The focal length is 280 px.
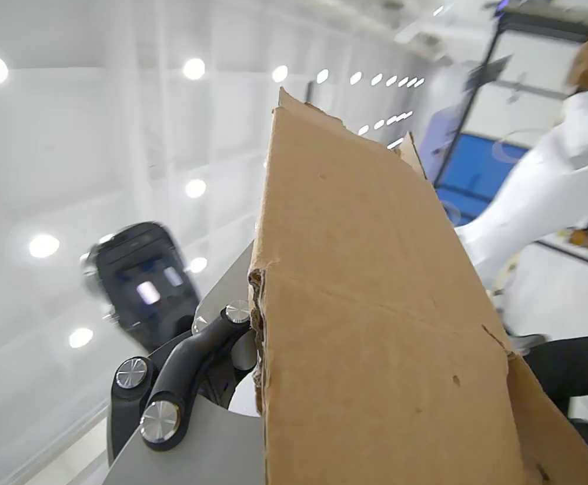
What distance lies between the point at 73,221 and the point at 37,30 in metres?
2.045

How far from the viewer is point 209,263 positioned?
461.0 cm

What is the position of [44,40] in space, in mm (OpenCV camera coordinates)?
(-2523, -2032, 2463)

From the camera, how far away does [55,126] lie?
2790 millimetres

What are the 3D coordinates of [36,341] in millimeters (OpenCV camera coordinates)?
(-3332, 1289, 3338)

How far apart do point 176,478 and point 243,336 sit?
3.8 cm

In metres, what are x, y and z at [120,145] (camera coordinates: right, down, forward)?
(-2.177, -1.172, 3.264)

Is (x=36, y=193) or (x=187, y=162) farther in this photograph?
(x=187, y=162)

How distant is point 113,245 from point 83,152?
354.3cm

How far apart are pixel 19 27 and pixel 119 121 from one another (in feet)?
3.974

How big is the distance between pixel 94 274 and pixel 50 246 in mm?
3763

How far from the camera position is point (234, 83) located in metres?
3.852

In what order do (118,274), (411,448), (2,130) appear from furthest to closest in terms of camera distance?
(2,130) > (118,274) > (411,448)

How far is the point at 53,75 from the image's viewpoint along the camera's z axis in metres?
2.620

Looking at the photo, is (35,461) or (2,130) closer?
(2,130)

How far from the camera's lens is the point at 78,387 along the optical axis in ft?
12.743

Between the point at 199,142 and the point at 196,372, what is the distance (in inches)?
167.71

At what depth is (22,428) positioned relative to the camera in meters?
3.531

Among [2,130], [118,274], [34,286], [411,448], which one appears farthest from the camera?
[34,286]

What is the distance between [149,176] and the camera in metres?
3.587

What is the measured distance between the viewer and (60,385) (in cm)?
371.8

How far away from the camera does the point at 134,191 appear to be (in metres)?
3.547

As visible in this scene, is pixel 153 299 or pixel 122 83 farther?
pixel 122 83
